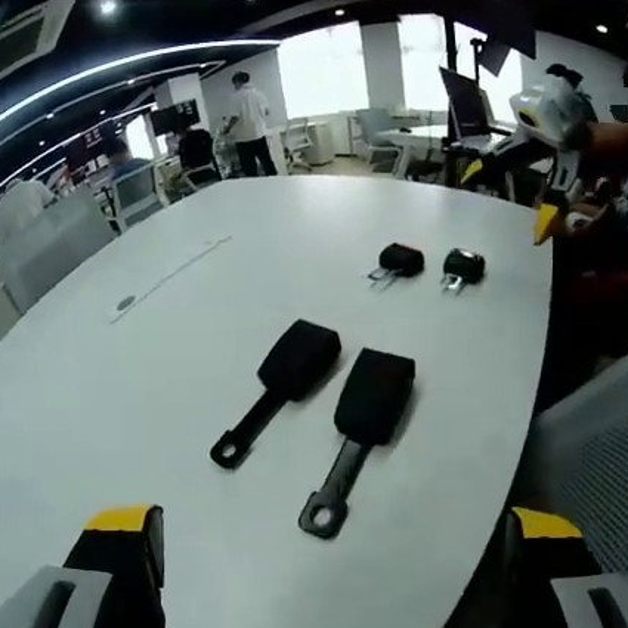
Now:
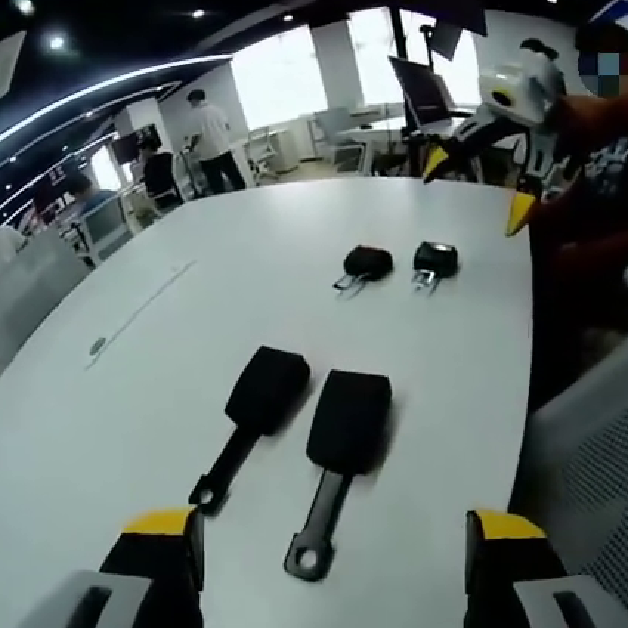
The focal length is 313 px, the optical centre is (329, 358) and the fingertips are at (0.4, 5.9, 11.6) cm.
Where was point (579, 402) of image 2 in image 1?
[581, 407]
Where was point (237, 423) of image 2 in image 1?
[267, 386]
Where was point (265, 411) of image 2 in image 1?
[295, 379]
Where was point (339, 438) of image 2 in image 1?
[364, 410]
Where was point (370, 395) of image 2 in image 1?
[395, 375]
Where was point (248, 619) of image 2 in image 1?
[255, 570]
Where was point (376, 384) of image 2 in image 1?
[402, 366]
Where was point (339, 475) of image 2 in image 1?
[358, 444]
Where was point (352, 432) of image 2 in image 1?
[376, 406]
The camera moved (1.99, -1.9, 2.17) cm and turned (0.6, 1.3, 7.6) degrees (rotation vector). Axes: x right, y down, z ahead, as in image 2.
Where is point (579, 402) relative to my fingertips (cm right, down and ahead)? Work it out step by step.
Same point in image 1: (581, 407)
Lens distortion: too large to triangulate
Depth: about 17.0 cm
Right of the camera: about 17.9 cm
Down from the camera: about 3.2 cm
From the fingertips = (right, down, depth) - fingertips = (17.9, 3.2, 17.0) - (0.4, 5.9, 11.6) = (17.5, -2.7, 5.4) cm
Between the fingers? no
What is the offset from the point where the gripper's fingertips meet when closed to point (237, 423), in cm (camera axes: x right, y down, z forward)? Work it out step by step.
Same point in image 1: (267, 386)
Lens distortion: too large to triangulate
Depth: about 24.5 cm
Right of the camera: about -7.6 cm
Down from the camera: about 5.3 cm
From the fingertips = (right, down, depth) - fingertips = (-7.6, 5.3, 24.5) - (0.4, 5.9, 11.6) = (-8.0, -0.6, 12.9) cm
Between the fingers? no
